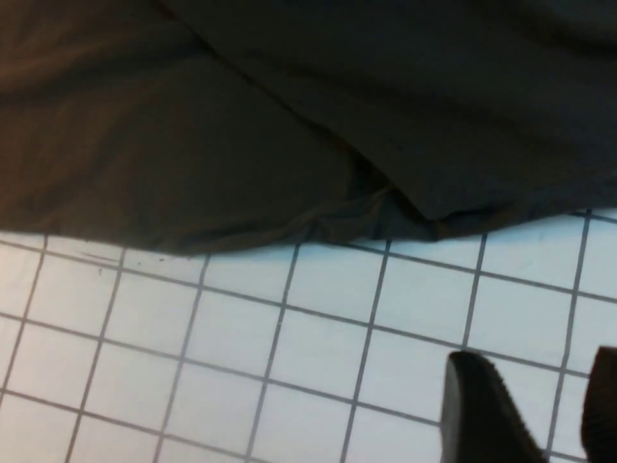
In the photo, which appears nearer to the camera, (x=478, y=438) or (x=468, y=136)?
(x=478, y=438)

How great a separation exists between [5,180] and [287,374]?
20.9 cm

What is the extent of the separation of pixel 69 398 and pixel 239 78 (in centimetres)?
20.6

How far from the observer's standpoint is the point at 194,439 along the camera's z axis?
310mm

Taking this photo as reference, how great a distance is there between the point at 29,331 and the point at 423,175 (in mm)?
240

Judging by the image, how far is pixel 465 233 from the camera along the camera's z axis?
303 mm

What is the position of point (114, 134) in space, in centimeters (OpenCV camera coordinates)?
(-11.5, -5.8, 35.3)

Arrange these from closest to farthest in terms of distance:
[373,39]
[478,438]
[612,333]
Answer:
[478,438]
[612,333]
[373,39]

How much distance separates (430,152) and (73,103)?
21.7 centimetres

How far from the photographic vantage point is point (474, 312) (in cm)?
29.6

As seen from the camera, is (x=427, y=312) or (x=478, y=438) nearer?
(x=478, y=438)

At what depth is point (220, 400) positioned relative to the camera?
0.311 meters

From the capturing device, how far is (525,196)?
0.986 feet

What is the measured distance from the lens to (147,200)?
1.121ft

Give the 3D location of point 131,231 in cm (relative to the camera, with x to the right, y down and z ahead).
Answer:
(-10.2, 0.0, 34.0)

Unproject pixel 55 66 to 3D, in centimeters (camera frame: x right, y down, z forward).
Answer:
(-15.4, -10.1, 36.5)

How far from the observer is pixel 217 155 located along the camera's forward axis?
33.9 cm

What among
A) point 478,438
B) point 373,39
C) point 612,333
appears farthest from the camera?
point 373,39

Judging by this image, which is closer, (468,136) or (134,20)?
(468,136)

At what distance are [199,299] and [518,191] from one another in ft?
0.594

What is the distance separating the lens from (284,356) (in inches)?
12.20

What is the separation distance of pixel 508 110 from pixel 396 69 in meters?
0.065

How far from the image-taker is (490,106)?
30.7cm
